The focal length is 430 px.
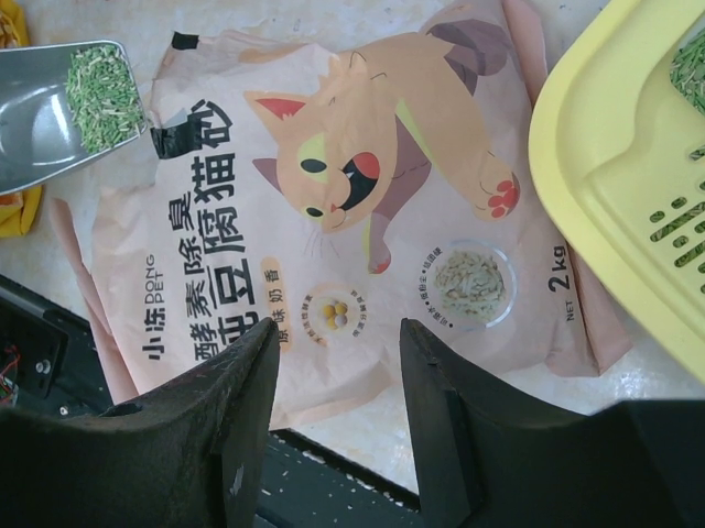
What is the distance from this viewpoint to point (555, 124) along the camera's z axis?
0.196m

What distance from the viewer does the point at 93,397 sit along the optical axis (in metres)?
0.411

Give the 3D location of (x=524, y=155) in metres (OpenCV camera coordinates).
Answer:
(0.091, -0.059, 0.228)

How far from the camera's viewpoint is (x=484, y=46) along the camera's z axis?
239mm

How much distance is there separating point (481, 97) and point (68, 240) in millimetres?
279

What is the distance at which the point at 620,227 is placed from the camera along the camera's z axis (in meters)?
0.180

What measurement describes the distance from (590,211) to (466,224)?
2.48 inches

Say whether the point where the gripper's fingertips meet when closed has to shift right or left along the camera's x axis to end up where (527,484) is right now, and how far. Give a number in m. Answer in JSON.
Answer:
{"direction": "right", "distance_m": 0.026}

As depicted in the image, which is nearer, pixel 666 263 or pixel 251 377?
pixel 251 377

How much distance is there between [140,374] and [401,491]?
0.191 metres

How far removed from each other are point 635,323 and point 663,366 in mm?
28

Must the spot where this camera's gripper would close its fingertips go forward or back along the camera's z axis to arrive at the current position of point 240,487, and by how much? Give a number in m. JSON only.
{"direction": "back", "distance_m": 0.057}

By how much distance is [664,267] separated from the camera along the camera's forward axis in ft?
0.562

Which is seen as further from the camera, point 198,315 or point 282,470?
point 282,470

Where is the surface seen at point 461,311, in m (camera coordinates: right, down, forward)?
(0.060, 0.024, 0.238)

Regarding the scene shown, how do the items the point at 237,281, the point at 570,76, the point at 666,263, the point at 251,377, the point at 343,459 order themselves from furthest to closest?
1. the point at 343,459
2. the point at 237,281
3. the point at 570,76
4. the point at 666,263
5. the point at 251,377

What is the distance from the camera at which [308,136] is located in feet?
0.750

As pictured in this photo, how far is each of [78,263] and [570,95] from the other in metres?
0.306

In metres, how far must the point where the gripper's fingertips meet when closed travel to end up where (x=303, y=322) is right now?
0.105

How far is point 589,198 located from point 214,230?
7.44 inches

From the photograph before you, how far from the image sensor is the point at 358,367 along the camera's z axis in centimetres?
24.2

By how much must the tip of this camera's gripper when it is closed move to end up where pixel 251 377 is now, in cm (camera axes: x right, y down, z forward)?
(-2.0, 0.6, -4.8)

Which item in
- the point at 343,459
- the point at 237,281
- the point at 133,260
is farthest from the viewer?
the point at 343,459

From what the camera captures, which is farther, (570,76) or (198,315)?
(198,315)

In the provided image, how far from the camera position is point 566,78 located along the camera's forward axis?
196 mm

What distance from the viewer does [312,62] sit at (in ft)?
0.761

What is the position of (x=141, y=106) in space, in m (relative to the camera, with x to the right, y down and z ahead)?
(-0.121, -0.093, 0.246)
